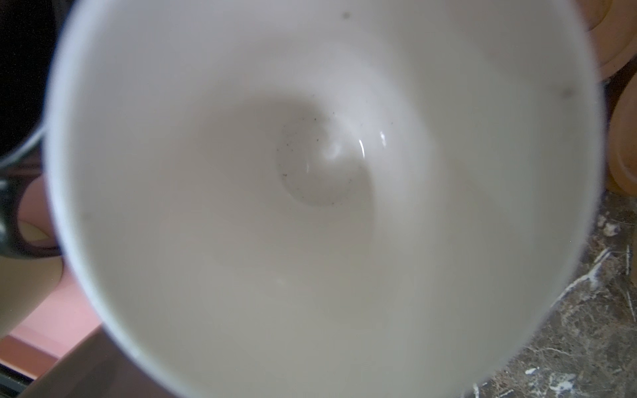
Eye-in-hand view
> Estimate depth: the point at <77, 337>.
About 7 inches
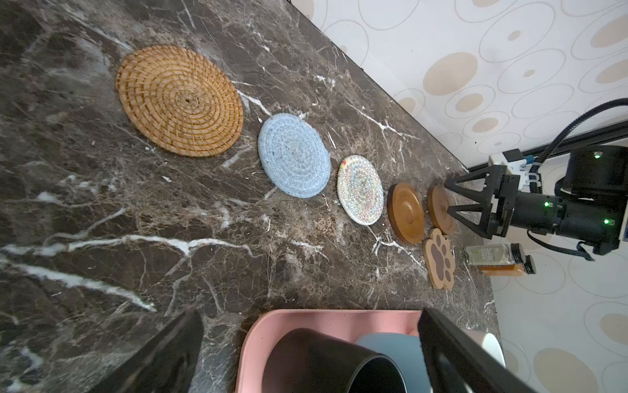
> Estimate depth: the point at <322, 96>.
About 14 inches
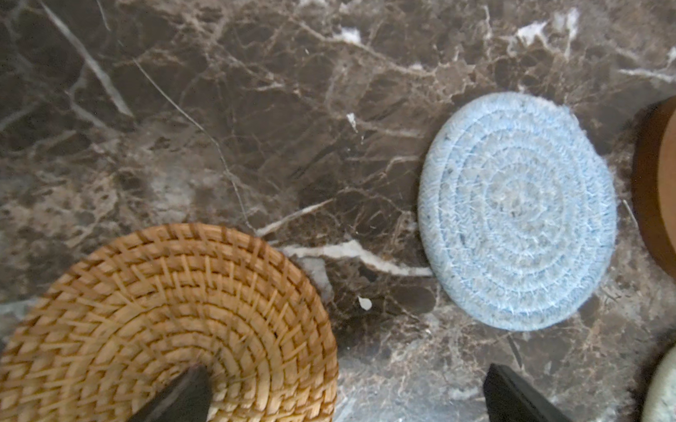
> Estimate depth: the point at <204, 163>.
About 4 inches
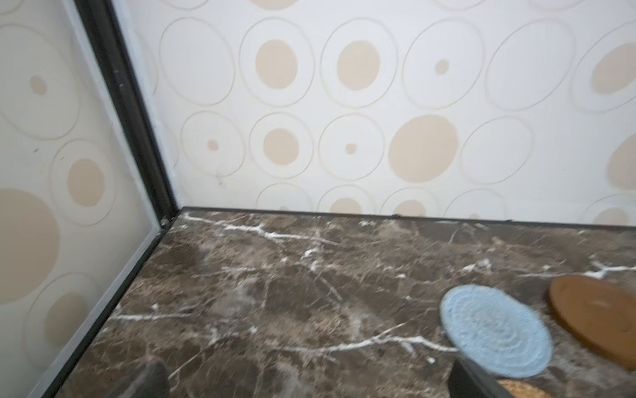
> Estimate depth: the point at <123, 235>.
About 17 inches
